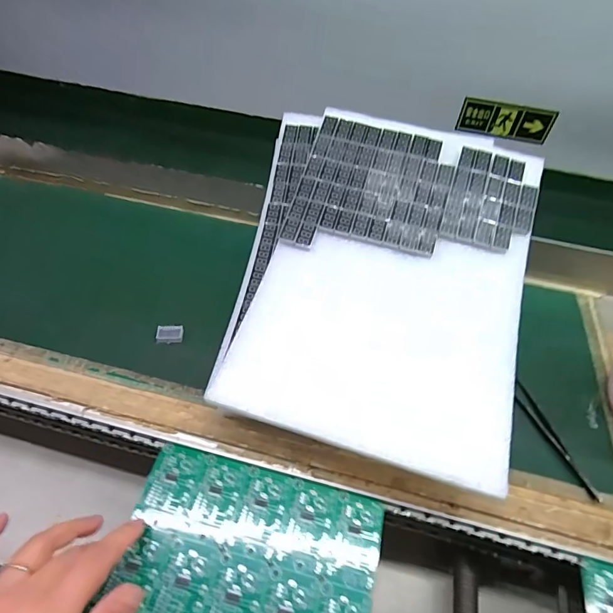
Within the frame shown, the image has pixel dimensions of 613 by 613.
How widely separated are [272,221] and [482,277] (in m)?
0.201

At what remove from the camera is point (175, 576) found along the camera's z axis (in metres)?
0.297

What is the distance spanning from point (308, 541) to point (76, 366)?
249mm

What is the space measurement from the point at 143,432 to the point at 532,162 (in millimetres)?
434

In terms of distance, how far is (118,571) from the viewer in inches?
11.62

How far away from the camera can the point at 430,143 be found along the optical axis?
1.358ft

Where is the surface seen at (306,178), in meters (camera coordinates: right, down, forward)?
(0.000, -0.122, 0.409)

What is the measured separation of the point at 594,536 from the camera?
31.9 cm

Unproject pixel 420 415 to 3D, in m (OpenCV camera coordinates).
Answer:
(0.085, 0.081, 0.316)

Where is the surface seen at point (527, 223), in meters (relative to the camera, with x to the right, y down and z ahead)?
(0.201, -0.076, 0.389)

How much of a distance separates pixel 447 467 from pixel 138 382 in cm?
26.3

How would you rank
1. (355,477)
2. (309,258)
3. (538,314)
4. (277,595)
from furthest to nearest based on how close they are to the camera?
1. (538,314)
2. (309,258)
3. (355,477)
4. (277,595)

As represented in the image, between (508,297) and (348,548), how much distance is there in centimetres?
24.0

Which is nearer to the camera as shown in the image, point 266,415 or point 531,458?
point 266,415

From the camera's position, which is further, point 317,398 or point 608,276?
point 608,276

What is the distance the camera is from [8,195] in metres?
0.549

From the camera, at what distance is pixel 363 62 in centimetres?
155.7

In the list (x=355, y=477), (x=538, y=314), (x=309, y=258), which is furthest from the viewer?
(x=538, y=314)

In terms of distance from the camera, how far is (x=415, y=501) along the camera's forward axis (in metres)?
0.333

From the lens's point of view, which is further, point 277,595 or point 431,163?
point 431,163

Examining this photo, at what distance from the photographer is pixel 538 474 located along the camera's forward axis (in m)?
0.361

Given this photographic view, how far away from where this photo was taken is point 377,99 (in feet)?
5.263

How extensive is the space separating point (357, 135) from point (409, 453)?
29.7 cm
